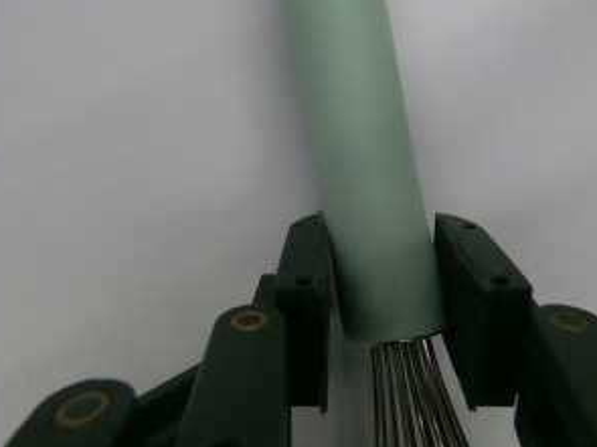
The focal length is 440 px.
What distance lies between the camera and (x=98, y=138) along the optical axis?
0.393ft

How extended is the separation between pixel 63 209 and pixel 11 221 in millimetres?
13

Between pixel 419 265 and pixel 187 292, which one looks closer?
pixel 419 265

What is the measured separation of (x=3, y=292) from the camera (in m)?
0.115

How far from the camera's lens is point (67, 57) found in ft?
0.402

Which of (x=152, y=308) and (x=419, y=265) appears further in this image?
(x=152, y=308)

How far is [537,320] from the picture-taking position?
0.212 feet

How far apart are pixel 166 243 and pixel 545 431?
3.65 inches

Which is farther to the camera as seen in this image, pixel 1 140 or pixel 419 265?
pixel 1 140

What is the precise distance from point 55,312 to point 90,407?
64 millimetres

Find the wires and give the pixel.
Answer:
(405,403)

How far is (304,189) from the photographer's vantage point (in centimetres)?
11.9

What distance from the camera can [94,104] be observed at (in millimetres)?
121

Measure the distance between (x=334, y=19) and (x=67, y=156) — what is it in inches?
3.12

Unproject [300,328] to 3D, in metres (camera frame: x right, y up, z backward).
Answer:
(0.000, -0.017, -0.073)

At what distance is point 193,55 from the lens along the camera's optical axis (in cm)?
12.3

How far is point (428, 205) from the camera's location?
0.119 metres

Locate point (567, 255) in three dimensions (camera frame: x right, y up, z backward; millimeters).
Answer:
(76, -9, -117)

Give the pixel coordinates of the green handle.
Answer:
[361, 136]
